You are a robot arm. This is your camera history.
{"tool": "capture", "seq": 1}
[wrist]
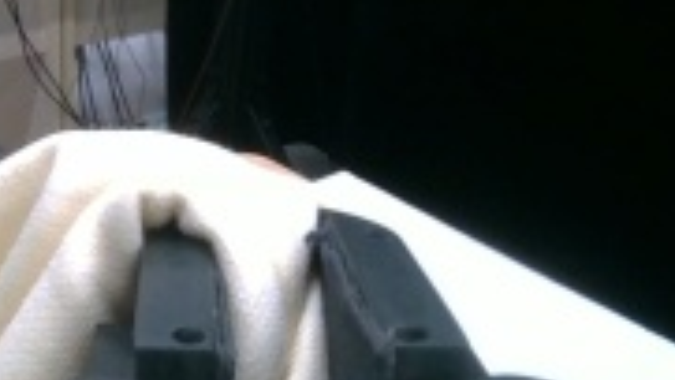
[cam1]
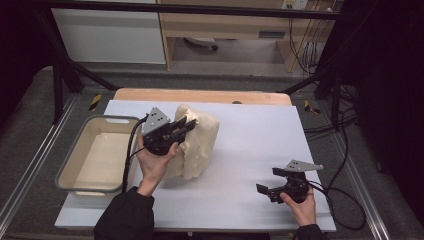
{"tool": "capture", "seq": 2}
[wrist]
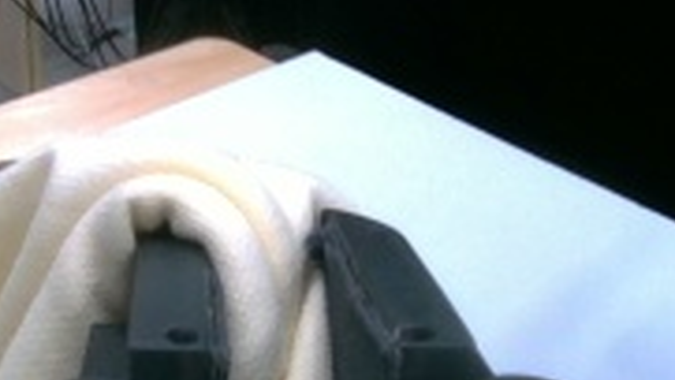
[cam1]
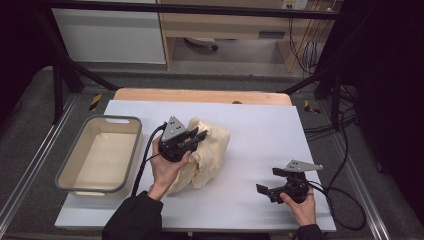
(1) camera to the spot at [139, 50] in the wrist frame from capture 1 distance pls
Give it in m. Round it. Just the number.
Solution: 1.8
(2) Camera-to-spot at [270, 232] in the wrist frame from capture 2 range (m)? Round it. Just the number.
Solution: 0.1
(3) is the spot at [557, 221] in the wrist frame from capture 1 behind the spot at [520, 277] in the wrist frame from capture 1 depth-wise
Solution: Yes
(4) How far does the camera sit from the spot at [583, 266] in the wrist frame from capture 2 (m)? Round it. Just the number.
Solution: 0.4
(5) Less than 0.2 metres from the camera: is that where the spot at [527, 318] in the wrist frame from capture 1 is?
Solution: No
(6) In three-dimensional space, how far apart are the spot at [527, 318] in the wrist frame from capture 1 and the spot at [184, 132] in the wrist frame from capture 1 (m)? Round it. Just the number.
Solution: 1.2
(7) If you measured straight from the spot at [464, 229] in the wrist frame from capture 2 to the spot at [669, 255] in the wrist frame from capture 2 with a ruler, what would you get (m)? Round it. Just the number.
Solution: 0.1
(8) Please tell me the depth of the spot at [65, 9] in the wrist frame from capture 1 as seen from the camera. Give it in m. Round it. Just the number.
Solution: 1.6
